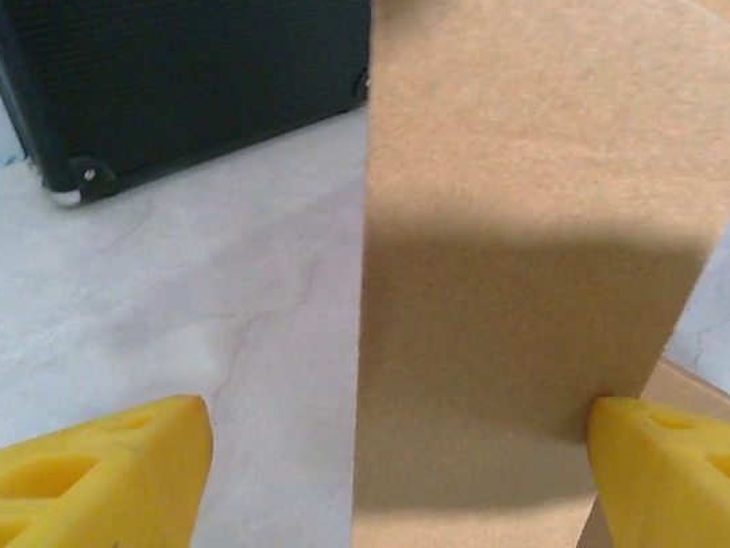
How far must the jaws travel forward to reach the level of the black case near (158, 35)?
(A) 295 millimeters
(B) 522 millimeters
(A) 295 millimeters
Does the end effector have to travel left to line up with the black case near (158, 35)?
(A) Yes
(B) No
(A) Yes
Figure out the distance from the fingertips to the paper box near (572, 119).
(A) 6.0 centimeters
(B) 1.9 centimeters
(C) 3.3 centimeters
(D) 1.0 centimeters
(A) 6.0 centimeters
